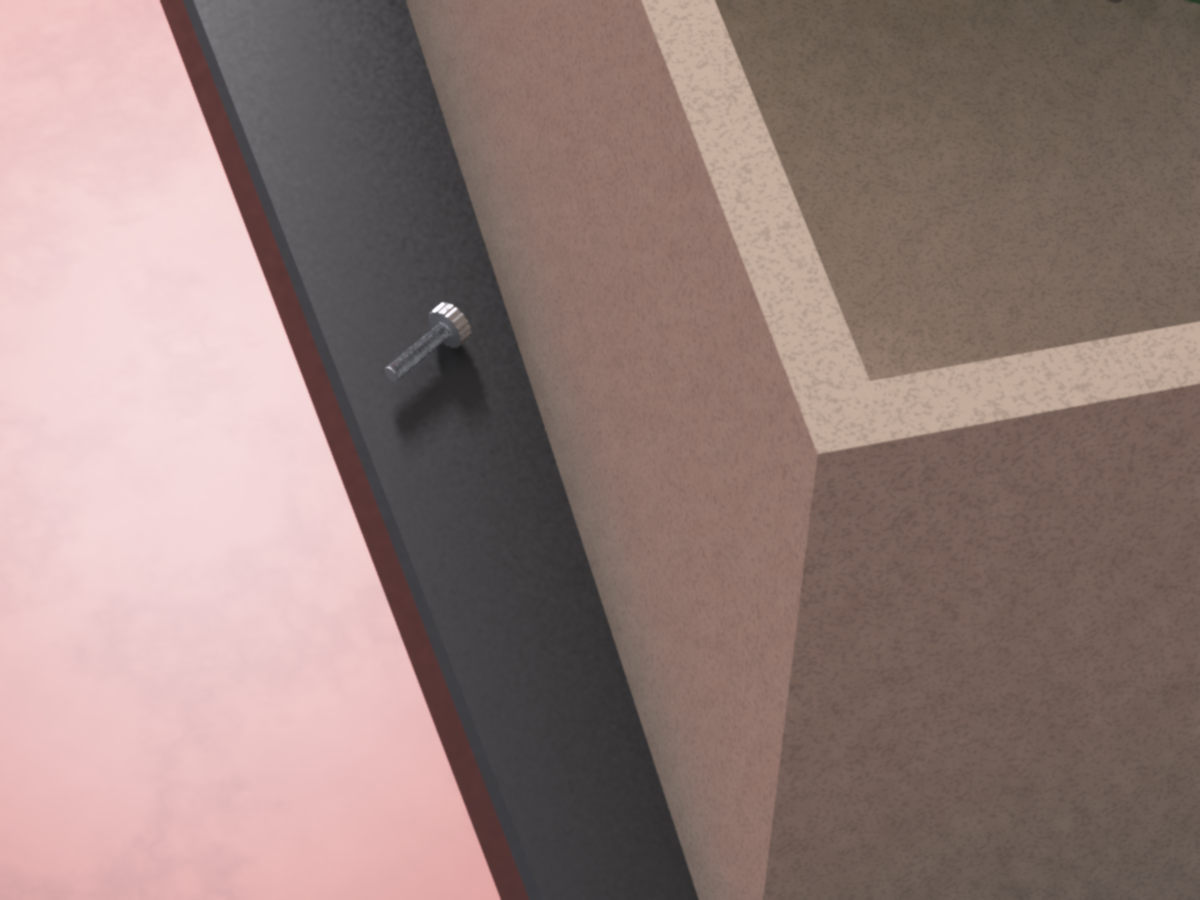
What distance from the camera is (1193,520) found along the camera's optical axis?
0.54 metres

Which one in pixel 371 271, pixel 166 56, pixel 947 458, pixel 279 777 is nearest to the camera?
pixel 947 458

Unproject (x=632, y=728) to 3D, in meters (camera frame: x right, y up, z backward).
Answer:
(0.006, -0.055, -0.680)

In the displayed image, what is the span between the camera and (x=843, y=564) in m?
0.53

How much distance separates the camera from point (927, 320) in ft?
2.45

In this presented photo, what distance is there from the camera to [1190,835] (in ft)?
2.03

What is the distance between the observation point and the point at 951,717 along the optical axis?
56.9 cm

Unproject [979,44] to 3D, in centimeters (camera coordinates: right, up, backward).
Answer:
(8.8, 9.4, -80.3)

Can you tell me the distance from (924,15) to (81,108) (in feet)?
4.01

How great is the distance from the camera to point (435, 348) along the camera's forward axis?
0.74m

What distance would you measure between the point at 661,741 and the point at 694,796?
0.080 ft

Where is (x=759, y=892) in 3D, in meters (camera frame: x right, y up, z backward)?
(0.028, -0.077, -0.600)

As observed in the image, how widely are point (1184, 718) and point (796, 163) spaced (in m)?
0.23

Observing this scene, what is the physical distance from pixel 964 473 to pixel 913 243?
0.817 feet

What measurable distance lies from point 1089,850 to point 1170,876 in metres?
0.02

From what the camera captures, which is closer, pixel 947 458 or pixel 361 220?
pixel 947 458

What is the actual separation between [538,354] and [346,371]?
0.04 meters

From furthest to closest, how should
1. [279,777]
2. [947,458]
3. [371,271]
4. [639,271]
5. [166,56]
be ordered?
[166,56], [279,777], [371,271], [639,271], [947,458]

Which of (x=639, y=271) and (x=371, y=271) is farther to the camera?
(x=371, y=271)

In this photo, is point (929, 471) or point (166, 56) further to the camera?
point (166, 56)

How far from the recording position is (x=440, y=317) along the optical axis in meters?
0.74

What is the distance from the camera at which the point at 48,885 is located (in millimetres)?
1639

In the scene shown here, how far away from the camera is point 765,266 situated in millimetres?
528
